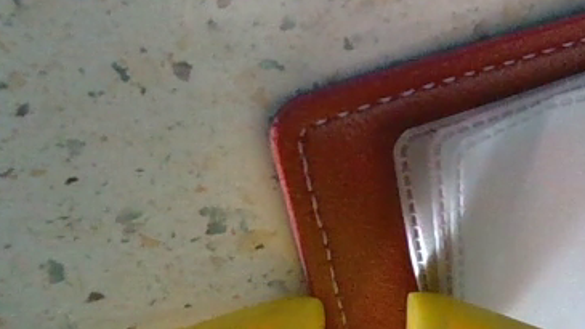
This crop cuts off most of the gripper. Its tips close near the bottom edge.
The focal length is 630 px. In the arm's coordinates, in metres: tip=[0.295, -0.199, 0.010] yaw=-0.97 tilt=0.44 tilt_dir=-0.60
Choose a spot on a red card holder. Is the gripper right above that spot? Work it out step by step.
Red card holder: pixel (335, 134)
Going straight down, the gripper lands at: (359, 323)
Gap right in the picture ≈ -0.004 m
Gap up in the picture ≈ 0.032 m
Picture right, in the arm's axes = (cos(yaw), sin(yaw)) = (cos(-0.97), sin(-0.97)) = (0.565, -0.825)
Picture up, in the arm's axes = (-sin(yaw), cos(yaw)) = (0.825, 0.565)
Move = gap right · picture right + gap up · picture up = -0.004 · (0.565, -0.825) + 0.032 · (0.825, 0.565) = (0.024, 0.021) m
Goal = tip + move = (0.295, -0.199) + (0.024, 0.021) = (0.319, -0.178) m
Length of the move = √(0.024² + 0.021²) = 0.032 m
Lined up (within 0.02 m)? 0.032 ≥ 0.02, so no
